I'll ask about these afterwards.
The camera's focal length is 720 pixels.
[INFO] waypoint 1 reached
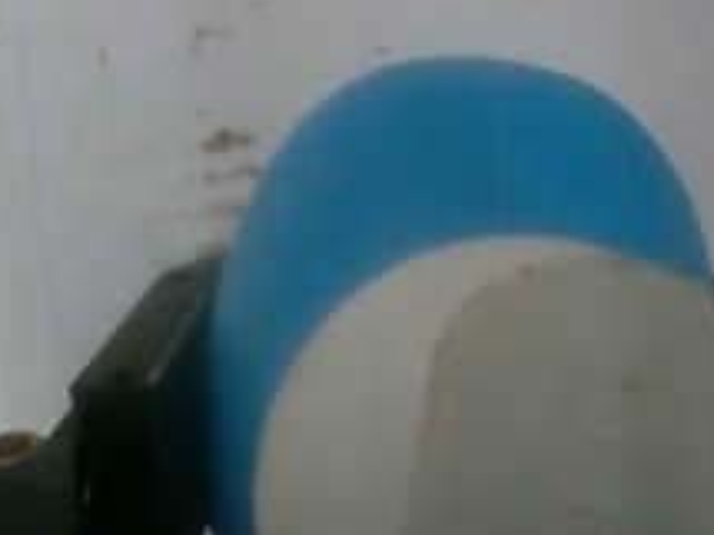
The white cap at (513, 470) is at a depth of 6.0 cm.
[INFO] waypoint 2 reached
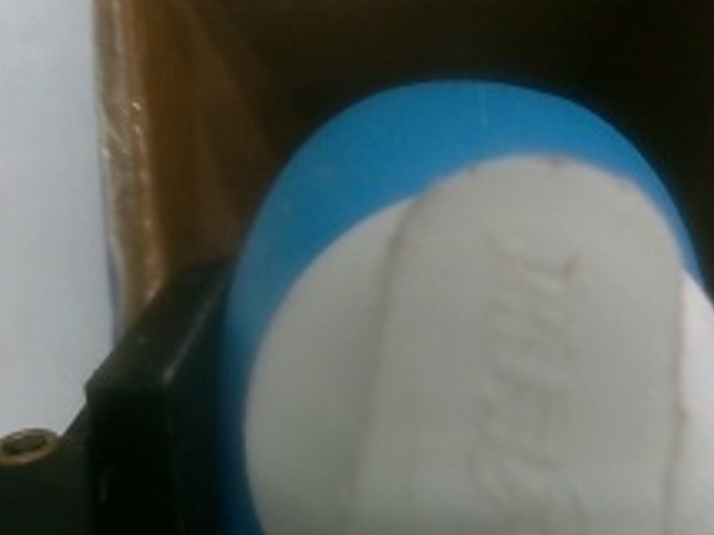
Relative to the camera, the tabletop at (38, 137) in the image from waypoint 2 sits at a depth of 28.5 cm.
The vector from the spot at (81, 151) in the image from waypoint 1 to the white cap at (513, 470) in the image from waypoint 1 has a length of 20.4 cm.
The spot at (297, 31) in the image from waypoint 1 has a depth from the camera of 22.7 cm.
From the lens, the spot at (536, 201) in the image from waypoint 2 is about 6.7 cm away.
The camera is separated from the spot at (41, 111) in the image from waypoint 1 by 23.0 cm.
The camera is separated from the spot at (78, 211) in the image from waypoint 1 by 23.1 cm.
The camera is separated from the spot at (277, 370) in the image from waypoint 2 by 6.9 cm.
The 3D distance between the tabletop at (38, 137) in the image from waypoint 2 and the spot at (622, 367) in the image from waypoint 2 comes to 27.4 cm.
